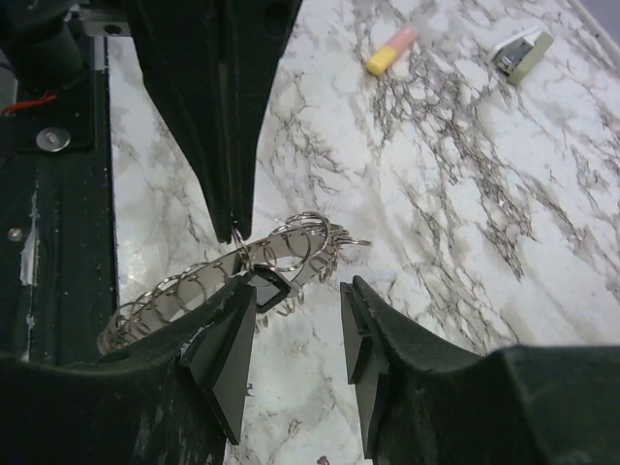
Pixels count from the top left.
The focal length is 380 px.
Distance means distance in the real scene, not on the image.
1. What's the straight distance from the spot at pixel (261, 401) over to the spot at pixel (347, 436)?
74 mm
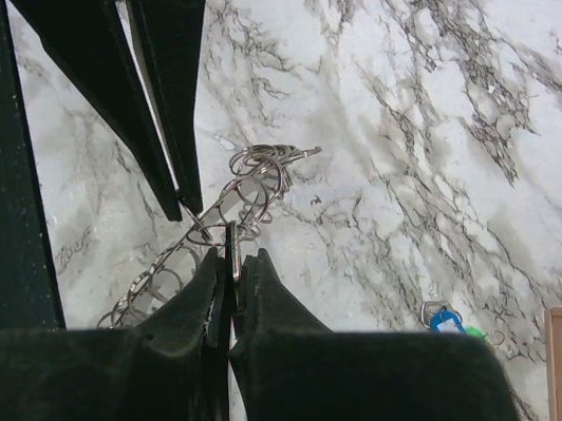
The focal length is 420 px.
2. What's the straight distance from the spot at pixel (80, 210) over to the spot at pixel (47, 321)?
85 mm
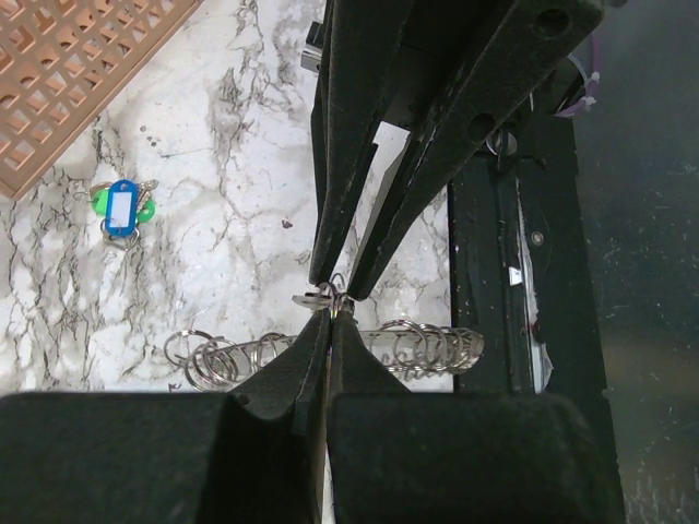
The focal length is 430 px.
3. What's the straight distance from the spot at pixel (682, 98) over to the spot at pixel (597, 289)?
254 mm
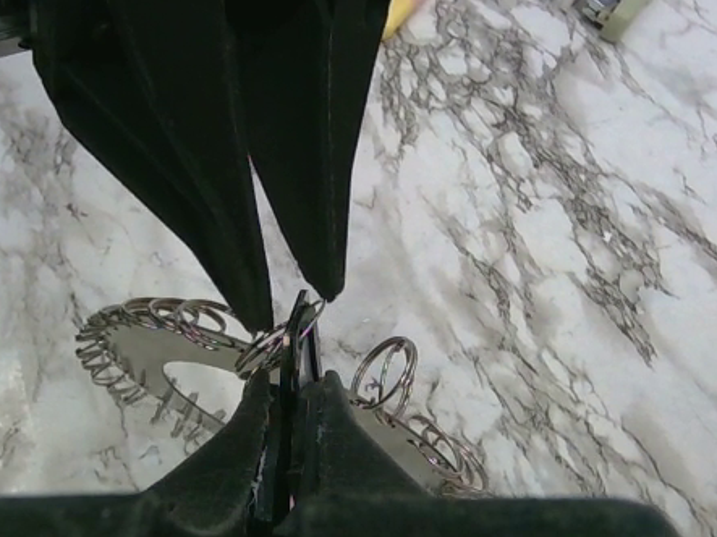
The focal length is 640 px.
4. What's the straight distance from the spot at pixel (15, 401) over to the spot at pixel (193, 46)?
261 mm
